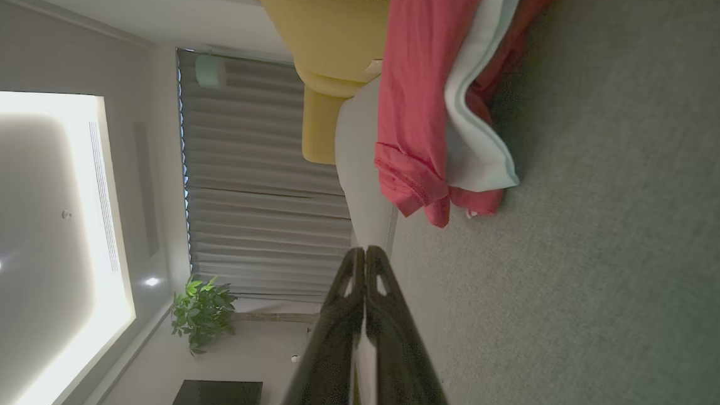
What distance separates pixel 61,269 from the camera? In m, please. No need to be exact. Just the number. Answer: 2.07
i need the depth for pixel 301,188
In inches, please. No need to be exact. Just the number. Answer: 156
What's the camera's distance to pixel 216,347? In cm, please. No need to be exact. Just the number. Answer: 323
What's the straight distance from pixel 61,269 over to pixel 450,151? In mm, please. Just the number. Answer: 2897
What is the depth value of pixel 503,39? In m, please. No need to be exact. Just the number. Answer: 0.17
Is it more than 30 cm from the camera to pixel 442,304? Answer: no
